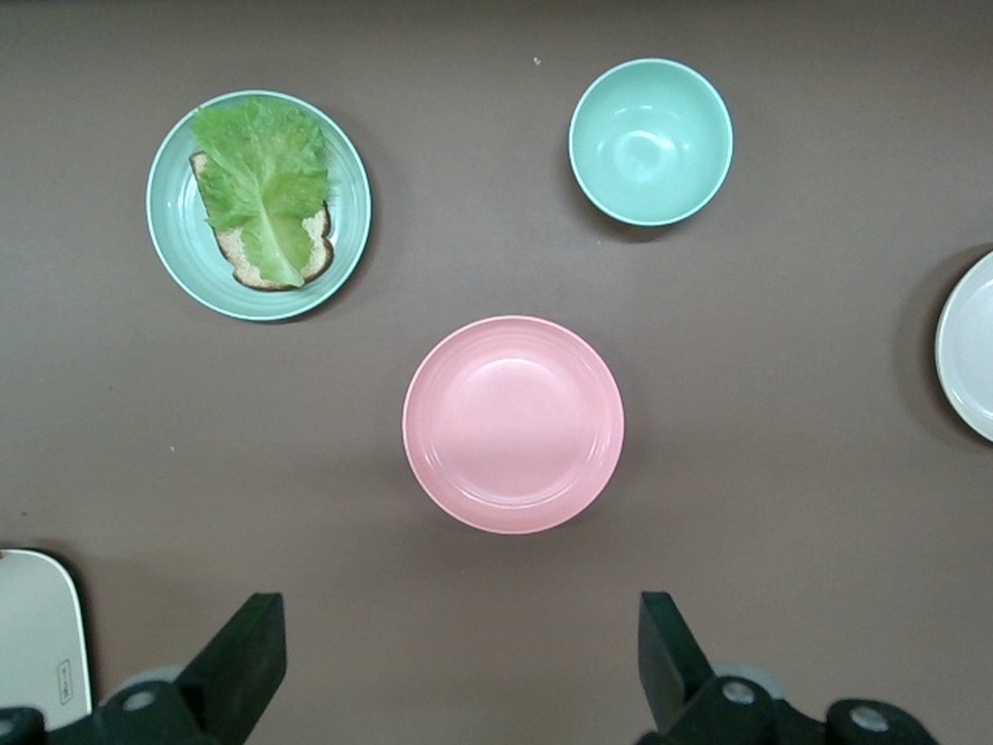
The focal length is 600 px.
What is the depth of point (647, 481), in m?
0.57
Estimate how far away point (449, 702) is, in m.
0.58
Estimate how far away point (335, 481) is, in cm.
57.1
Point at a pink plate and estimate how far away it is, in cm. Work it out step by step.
Position in the image: (512, 410)
Edge pixels: (404, 425), (622, 425)
Size in pixels = 622 - 404 = 218 px
Actual size: about 19.6 cm
Distance = focal length * actual size / size in pixels = 600 * 19.6 / 218 = 53.9 cm
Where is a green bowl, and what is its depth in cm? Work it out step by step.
Position in the image: (649, 131)
Edge pixels: (650, 59), (650, 225)
Size in pixels = 225 - 59 = 166 px
Actual size: about 13.6 cm
Distance = focal length * actual size / size in pixels = 600 * 13.6 / 166 = 49.2 cm
